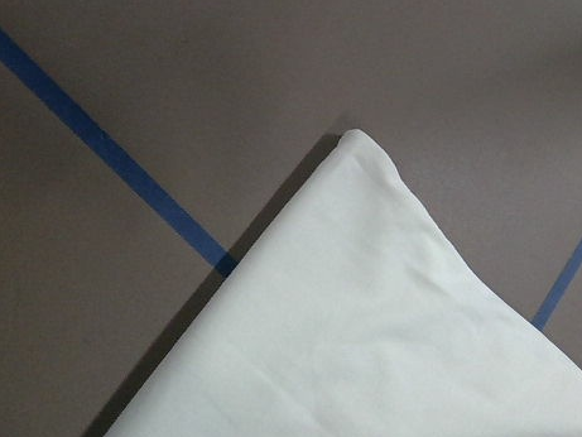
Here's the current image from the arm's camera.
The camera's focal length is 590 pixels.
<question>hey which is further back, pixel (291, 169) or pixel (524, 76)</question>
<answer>pixel (524, 76)</answer>
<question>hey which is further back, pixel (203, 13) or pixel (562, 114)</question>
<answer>pixel (562, 114)</answer>
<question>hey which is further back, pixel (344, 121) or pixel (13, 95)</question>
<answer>pixel (344, 121)</answer>
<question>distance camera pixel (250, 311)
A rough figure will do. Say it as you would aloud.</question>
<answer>twenty-nine centimetres</answer>
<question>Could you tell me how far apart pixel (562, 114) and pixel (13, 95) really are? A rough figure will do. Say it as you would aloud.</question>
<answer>thirty-three centimetres</answer>
